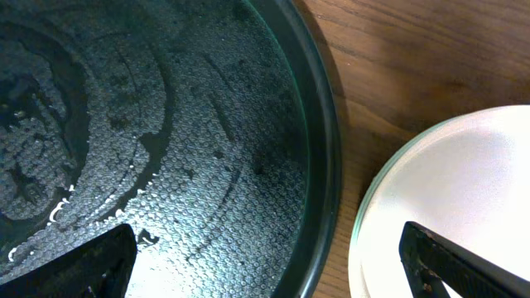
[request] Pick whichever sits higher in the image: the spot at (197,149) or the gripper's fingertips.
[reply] the spot at (197,149)
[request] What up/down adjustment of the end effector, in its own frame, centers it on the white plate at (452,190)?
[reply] 2.8cm down
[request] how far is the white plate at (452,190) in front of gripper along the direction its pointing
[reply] 7.8cm
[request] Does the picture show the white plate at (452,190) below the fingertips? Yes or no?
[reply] no
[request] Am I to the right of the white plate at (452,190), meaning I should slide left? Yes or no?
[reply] no
